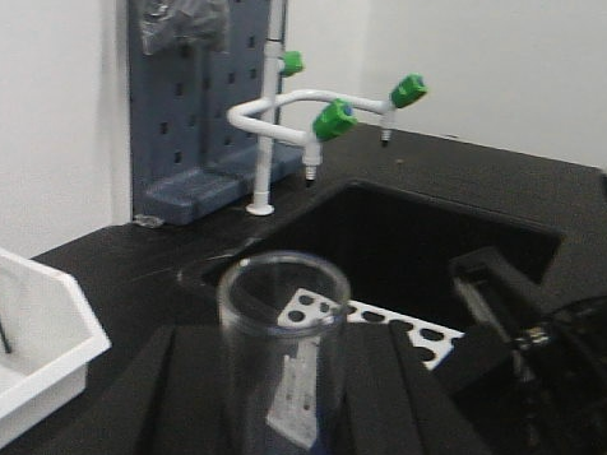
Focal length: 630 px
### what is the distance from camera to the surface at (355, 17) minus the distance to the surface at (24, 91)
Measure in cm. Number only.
72.9

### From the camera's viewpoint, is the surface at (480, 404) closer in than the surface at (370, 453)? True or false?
False.

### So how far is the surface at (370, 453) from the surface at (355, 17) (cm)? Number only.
151.1

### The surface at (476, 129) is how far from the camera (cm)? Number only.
149.8

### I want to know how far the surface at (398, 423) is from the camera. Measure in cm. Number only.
9.3

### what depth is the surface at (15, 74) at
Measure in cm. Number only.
75.0

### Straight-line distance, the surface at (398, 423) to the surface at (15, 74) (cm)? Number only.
78.1

